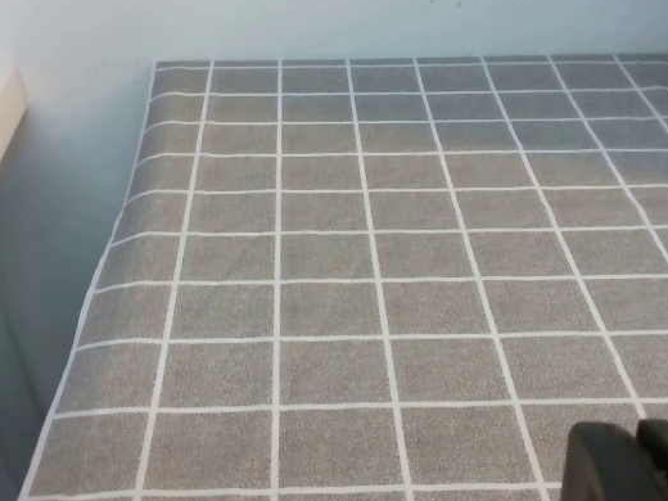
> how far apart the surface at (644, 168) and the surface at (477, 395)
around 8.5 inches
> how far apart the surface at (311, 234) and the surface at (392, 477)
around 6.1 inches
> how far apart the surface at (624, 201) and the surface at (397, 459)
around 8.9 inches
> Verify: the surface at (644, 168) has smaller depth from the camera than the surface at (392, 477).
no
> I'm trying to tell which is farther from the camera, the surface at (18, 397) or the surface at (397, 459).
the surface at (18, 397)
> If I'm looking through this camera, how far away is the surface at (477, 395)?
around 12.9 inches
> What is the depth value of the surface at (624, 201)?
around 17.4 inches
